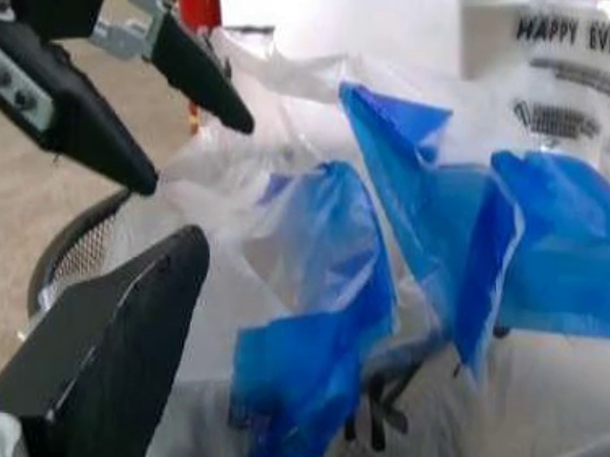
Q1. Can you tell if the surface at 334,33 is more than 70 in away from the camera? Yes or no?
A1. no

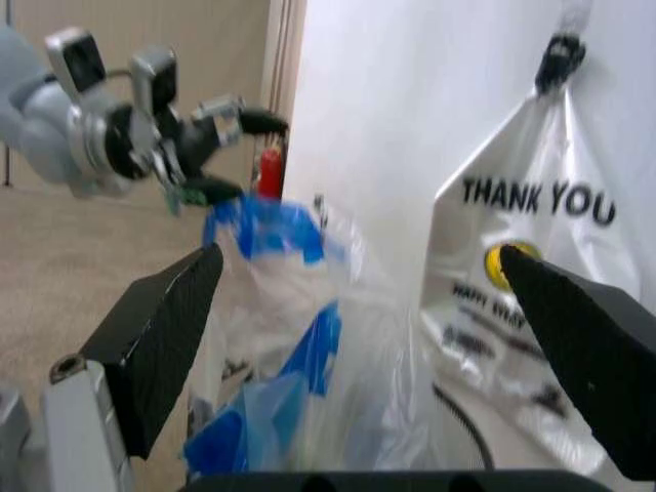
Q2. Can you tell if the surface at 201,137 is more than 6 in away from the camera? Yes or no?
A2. yes

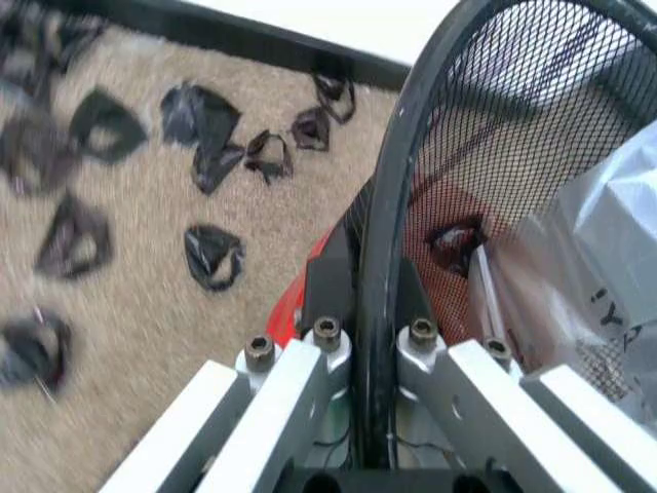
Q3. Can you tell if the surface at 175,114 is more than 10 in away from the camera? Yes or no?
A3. yes

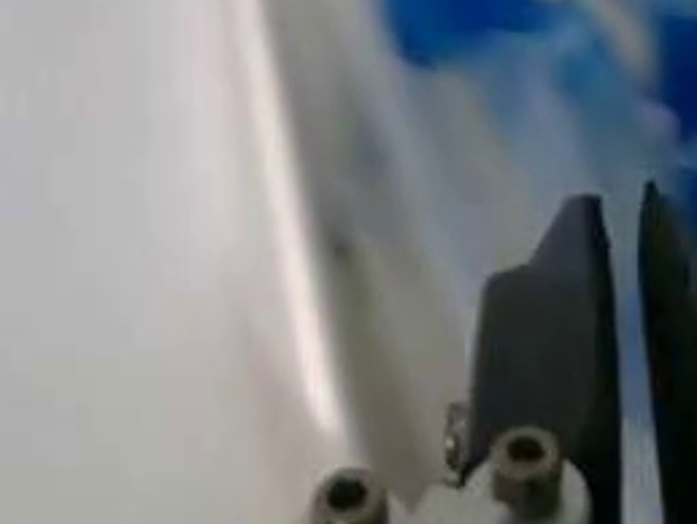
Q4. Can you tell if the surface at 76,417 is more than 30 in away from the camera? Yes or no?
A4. no

